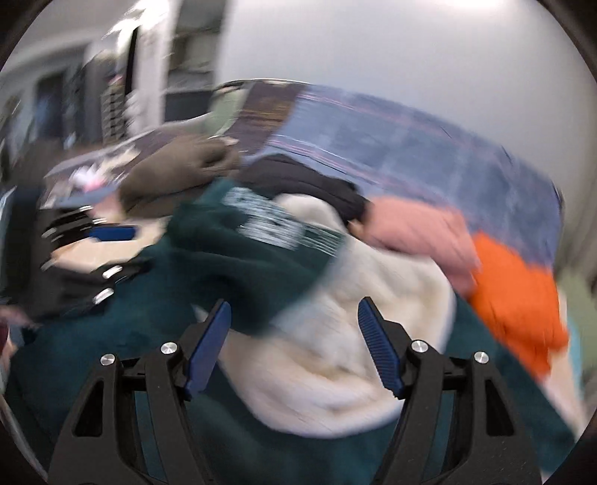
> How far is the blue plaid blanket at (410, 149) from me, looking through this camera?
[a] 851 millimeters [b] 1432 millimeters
a
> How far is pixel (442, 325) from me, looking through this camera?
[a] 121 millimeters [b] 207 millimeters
b
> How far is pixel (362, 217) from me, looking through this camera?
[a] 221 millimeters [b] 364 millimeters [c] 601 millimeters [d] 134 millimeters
b
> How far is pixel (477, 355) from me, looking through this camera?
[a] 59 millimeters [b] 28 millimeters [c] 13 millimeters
a
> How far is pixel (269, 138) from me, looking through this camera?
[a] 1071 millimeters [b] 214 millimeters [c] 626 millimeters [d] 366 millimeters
a
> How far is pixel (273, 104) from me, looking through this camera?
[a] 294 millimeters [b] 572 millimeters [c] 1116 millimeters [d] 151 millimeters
c
